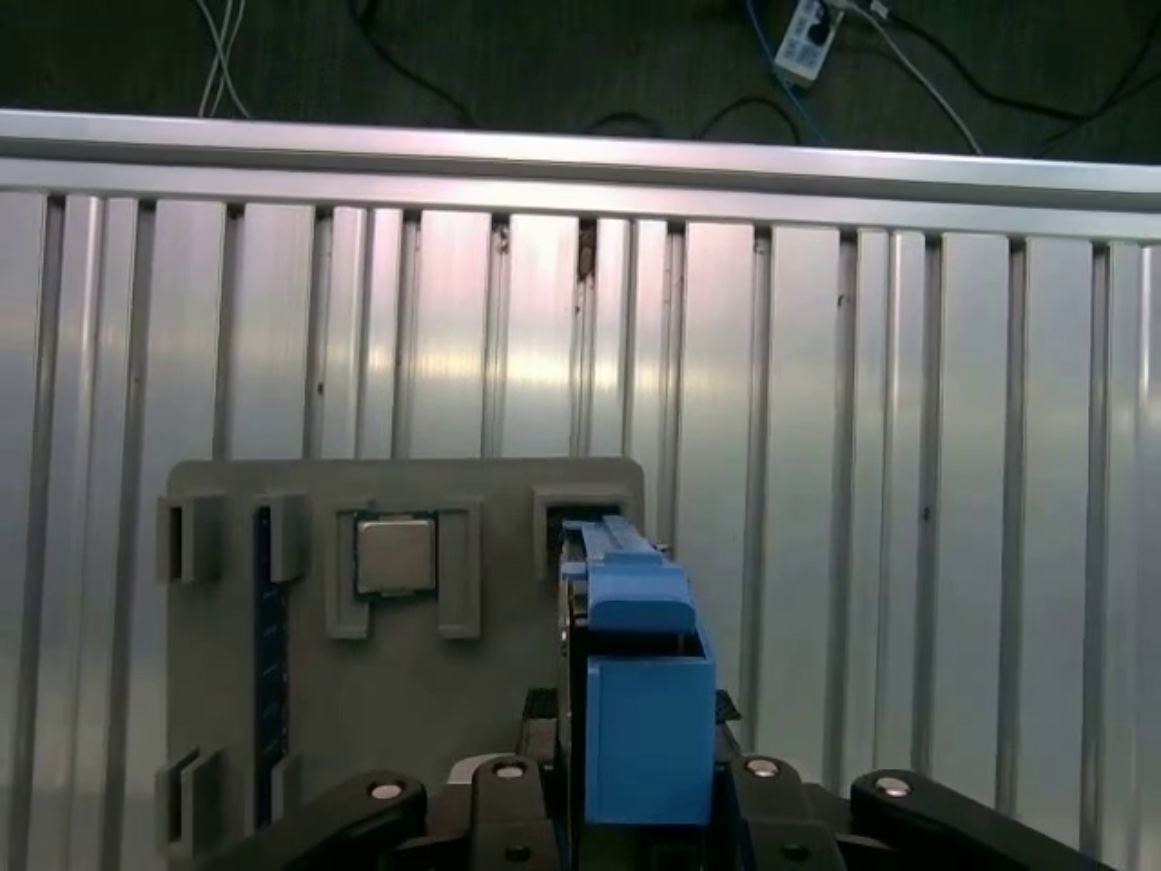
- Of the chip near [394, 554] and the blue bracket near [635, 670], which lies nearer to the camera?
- The blue bracket
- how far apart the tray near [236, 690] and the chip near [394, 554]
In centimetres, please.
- 9.3 centimeters
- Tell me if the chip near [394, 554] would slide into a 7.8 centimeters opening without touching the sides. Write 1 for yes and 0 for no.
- 1
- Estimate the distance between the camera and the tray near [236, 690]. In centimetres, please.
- 30.9 centimeters
